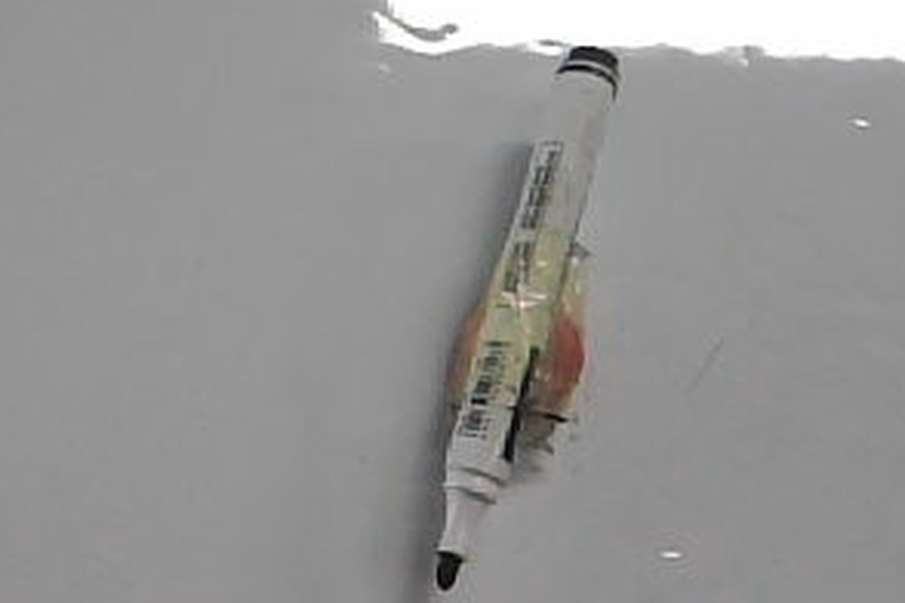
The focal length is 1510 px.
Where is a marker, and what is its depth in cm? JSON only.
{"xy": [537, 259], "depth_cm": 35.1}
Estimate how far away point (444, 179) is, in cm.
38.4
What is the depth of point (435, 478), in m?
0.36
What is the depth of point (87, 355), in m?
0.36
